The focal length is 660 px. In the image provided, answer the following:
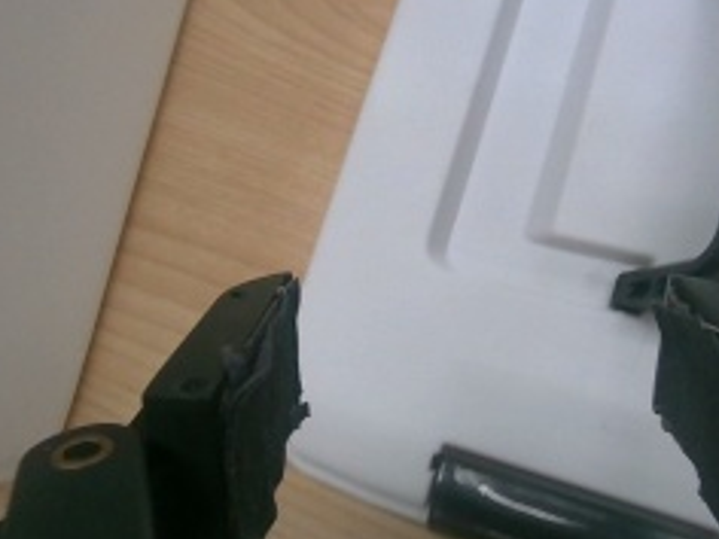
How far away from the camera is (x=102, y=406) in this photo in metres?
0.24

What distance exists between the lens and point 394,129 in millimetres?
194

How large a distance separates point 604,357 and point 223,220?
14.0 cm

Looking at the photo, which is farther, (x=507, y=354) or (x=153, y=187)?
(x=153, y=187)

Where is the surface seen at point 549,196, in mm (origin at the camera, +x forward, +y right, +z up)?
(177, 52, 20)

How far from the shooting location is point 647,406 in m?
0.15

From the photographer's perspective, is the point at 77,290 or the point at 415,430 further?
the point at 77,290

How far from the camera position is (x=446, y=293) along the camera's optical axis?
176mm

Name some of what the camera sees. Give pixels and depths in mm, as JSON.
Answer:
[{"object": "latch", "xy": [571, 525], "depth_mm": 152}]

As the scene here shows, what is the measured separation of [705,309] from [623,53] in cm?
11.9

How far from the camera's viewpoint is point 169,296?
239 millimetres

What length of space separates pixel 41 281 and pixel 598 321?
0.17 metres

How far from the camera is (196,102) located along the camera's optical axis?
0.26 meters

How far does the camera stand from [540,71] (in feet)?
0.62

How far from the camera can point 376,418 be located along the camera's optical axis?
6.85 inches

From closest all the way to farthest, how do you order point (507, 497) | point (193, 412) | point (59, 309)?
point (193, 412), point (507, 497), point (59, 309)

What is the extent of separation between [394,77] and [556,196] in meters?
0.06

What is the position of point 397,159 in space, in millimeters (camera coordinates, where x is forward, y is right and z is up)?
(192, 11, 32)
